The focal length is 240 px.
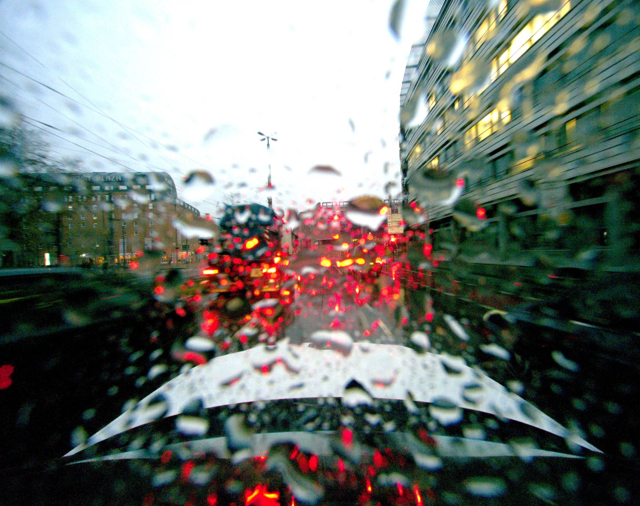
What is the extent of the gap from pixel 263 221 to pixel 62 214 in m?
42.5

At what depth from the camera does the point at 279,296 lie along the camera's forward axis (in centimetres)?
822

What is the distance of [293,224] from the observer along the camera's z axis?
939cm

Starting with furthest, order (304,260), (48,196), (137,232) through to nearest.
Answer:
(137,232), (48,196), (304,260)

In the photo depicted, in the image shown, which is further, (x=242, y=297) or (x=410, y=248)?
(x=410, y=248)

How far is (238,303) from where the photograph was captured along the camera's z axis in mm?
8281

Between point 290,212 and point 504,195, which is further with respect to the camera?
point 504,195

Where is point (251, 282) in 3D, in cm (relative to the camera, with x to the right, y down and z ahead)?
(-252, 104, 830)

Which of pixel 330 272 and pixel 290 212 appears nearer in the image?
pixel 290 212

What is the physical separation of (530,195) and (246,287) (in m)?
12.9

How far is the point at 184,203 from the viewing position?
16.4 meters

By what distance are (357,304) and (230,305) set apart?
804 cm

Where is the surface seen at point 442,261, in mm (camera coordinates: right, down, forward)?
(11944, 990, 24311)

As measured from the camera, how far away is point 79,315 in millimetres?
2249

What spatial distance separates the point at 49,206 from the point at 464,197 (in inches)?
1715

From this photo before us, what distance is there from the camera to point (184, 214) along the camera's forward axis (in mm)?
16483

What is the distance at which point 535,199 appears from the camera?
10746 mm

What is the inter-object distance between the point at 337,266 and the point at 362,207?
23109 mm

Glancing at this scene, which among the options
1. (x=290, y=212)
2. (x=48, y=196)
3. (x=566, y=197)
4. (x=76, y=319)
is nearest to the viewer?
(x=76, y=319)

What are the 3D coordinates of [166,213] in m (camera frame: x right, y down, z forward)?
(-48.59, -11.46, 73.57)

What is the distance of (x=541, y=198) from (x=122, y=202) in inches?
3728

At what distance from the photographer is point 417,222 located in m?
34.4

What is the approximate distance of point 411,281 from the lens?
3453 cm
